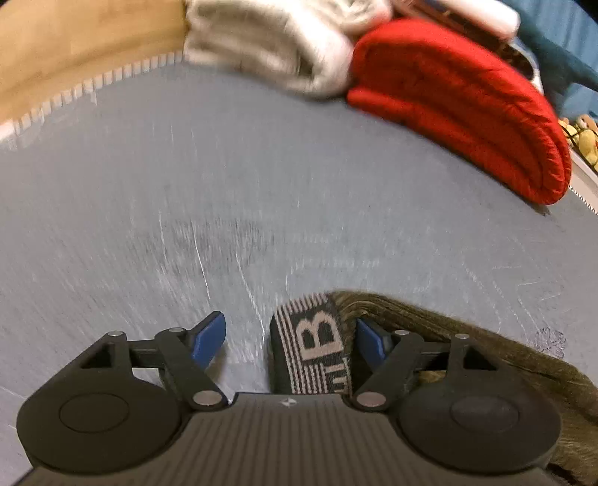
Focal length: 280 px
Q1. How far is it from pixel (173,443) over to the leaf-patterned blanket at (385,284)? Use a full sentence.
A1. I'd need a view that shows the leaf-patterned blanket, and this one doesn't.

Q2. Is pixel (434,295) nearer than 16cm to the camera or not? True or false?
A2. false

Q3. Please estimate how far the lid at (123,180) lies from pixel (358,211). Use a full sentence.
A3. I don't see any lid in this image.

